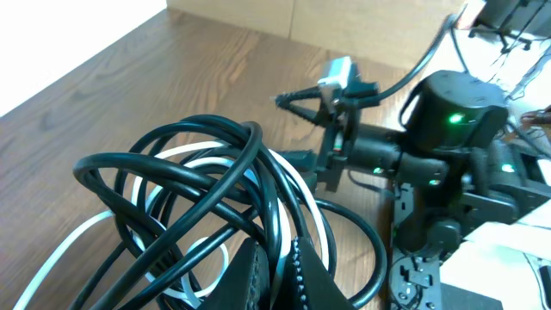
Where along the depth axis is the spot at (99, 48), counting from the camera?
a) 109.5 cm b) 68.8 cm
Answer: b
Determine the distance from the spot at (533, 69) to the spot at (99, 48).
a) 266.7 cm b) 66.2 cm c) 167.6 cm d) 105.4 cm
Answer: a
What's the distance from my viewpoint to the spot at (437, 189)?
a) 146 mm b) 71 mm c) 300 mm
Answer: c
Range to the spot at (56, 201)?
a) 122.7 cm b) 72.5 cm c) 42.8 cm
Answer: c
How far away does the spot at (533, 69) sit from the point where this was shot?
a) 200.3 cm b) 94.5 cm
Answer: a
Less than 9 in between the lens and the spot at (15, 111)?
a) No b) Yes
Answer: a
